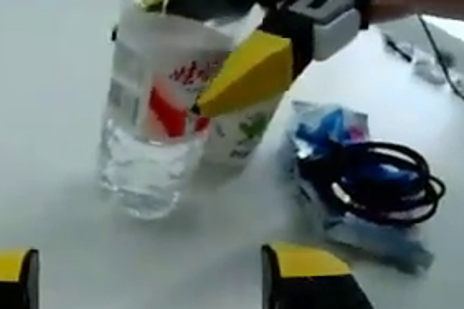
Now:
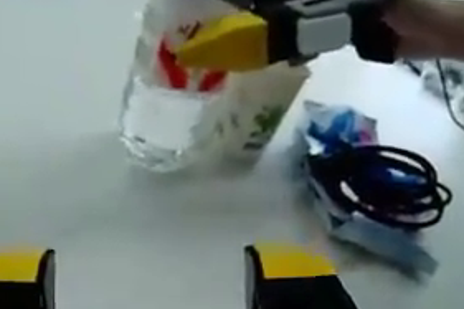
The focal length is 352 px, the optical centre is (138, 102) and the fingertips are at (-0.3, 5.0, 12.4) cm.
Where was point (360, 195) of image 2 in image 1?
[352, 195]
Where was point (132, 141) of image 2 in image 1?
[119, 162]
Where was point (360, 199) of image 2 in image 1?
[352, 199]
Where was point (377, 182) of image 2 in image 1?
[368, 180]
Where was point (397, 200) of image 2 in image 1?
[389, 198]
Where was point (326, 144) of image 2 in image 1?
[315, 145]
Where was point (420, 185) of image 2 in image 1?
[412, 180]
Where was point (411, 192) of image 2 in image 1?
[404, 188]
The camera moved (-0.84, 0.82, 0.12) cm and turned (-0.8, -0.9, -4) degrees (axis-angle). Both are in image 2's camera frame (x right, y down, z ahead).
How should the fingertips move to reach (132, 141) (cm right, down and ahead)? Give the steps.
Match in image 1: (119, 162)
Lens distortion: too large to triangulate
Depth by eye ≈ 22.4 cm
Right of the camera = (x − centre x) × depth ÷ focal length = (132 − 138) × 22.4 ÷ 352 = -0.4 cm
Down from the camera = (y − centre y) × depth ÷ focal length = (141 − 102) × 22.4 ÷ 352 = 2.5 cm
Offset = (right, down, depth) − fingertips = (-0.4, 2.5, 22.4) − (-0.3, 5.0, 12.4) = (-0.1, -2.5, 10.0) cm
Between the fingers? no
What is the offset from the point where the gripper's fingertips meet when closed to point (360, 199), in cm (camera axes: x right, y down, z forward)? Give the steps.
Match in image 1: (352, 199)
Lens distortion: too large to triangulate
Depth by eye ≈ 21.3 cm
Right of the camera ≈ 16.3 cm
Down from the camera ≈ 7.1 cm
Offset = (right, down, depth) − fingertips = (16.3, 7.1, 21.3) − (-0.3, 5.0, 12.4) = (16.6, 2.1, 8.9) cm
Between the fingers? no
